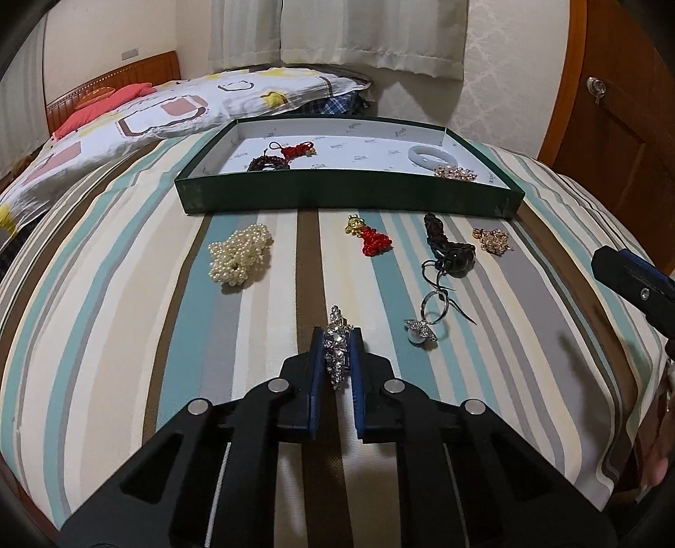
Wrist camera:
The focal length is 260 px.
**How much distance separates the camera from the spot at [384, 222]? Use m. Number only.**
0.203

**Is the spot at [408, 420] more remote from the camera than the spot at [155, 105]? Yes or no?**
No

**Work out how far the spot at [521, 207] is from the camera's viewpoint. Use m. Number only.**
0.253

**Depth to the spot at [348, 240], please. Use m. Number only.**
0.185

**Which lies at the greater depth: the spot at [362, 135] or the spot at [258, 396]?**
spot at [362, 135]

